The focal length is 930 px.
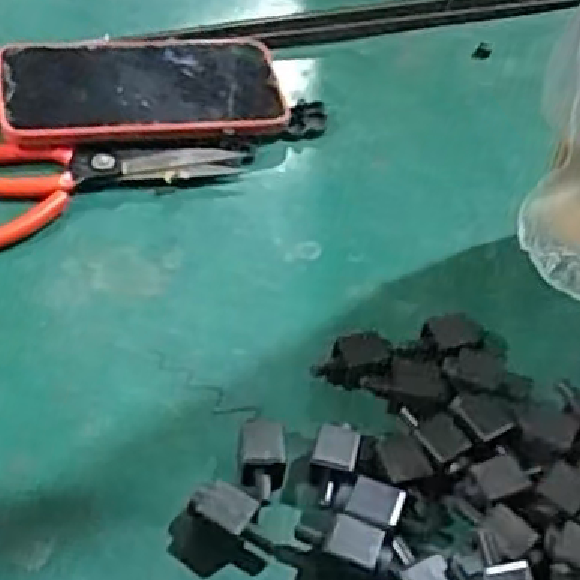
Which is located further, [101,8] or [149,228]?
[101,8]

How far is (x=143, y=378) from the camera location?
415 mm

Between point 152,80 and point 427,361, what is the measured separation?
0.761 feet

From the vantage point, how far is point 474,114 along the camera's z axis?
545mm

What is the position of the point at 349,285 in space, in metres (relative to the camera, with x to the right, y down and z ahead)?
(0.029, -0.002, 0.459)

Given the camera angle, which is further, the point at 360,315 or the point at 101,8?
the point at 101,8

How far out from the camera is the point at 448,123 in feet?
1.783

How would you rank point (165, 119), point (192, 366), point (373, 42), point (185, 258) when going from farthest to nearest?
1. point (373, 42)
2. point (165, 119)
3. point (185, 258)
4. point (192, 366)

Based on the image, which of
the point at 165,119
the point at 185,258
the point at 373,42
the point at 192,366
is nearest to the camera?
the point at 192,366

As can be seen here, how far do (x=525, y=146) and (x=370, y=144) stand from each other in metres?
0.085

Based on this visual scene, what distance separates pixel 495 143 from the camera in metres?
0.525

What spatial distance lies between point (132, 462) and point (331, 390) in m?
0.091

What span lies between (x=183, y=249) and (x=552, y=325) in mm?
182

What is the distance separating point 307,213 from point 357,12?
190mm

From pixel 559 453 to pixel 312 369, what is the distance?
0.107 metres

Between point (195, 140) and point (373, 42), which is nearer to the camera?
point (195, 140)

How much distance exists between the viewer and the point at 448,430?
38.8cm

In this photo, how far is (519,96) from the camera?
0.562 m

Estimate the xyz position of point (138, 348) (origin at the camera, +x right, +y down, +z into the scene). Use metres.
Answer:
(-0.070, 0.027, 0.425)

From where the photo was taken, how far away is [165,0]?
632mm

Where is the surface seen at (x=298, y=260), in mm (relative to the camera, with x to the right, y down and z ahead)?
(4, -15, 466)

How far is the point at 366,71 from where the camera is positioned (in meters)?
0.579

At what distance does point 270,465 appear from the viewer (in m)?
0.372
